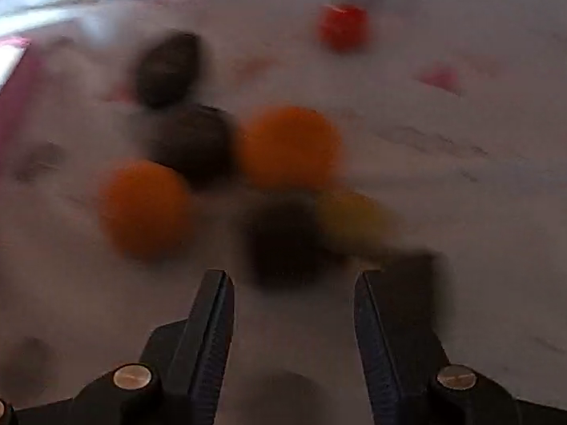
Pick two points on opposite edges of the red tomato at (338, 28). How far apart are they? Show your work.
Physical size ≈ 2.8 cm
Edges: (318, 28), (368, 28)
Size in pixels = 368 − 318 = 50 px
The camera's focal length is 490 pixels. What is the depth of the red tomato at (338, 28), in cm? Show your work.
Depth = focal length × physical size / size in pixels = 490 × 2.8 / 50 = 27.4 cm
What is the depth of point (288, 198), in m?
0.166
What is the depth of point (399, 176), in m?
0.209
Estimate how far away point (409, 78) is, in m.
0.252
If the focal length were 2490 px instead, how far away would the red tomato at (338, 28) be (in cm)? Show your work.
Depth = focal length × physical size / size in pixels = 2490 × 2.8 / 50 = 139.4 cm
